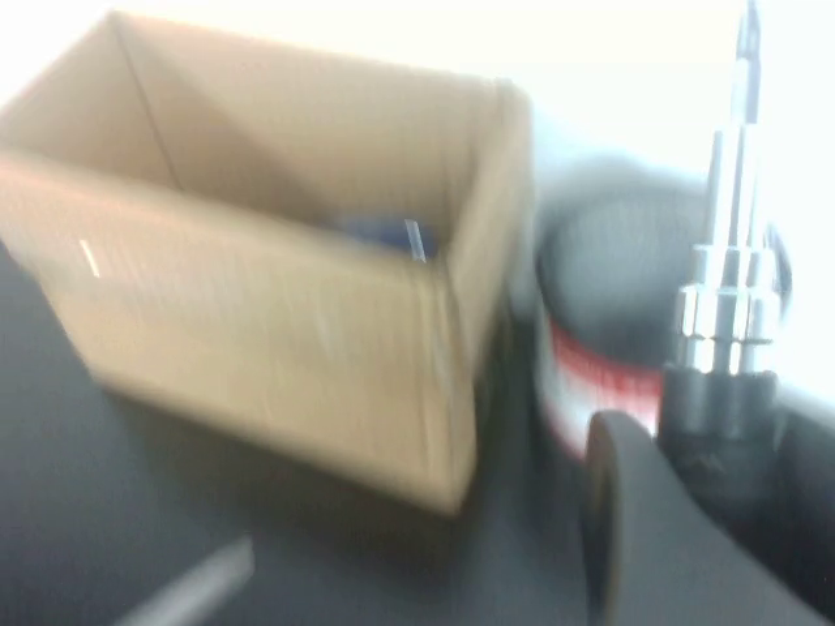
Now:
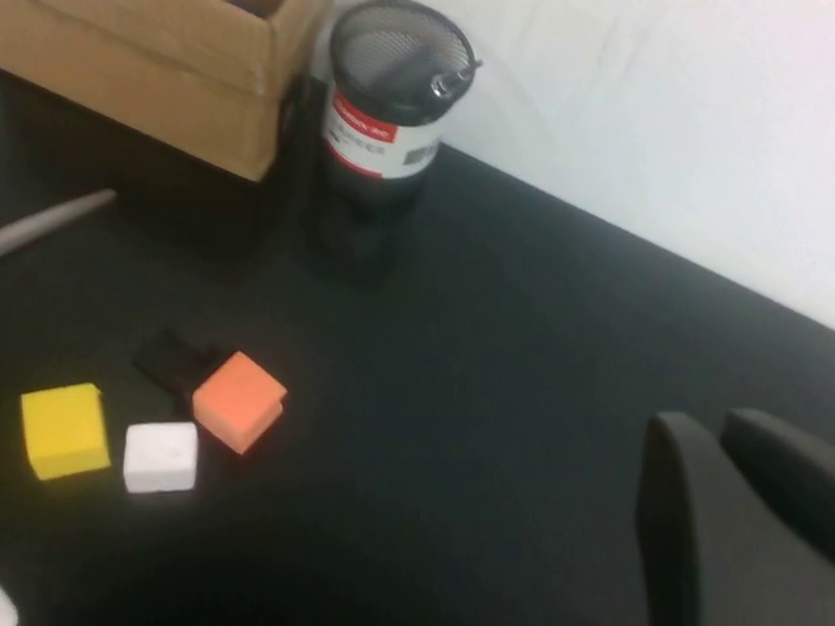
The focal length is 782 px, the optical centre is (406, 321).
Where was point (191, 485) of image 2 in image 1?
out of view
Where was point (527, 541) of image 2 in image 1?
out of view
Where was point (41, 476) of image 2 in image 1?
out of view
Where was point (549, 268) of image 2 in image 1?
out of view
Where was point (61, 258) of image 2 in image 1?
out of view
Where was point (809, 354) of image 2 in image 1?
out of view
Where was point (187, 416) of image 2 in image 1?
out of view
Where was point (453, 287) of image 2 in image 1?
out of view
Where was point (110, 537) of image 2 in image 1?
out of view
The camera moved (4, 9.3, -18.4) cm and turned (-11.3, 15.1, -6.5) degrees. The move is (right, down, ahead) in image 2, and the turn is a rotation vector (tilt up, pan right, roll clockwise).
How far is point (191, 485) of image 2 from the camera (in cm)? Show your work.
In image 1: out of view, so can't triangulate
Depth ≈ 42.2 cm
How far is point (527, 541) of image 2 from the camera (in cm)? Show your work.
In image 1: out of view, so can't triangulate
Depth ≈ 46.8 cm
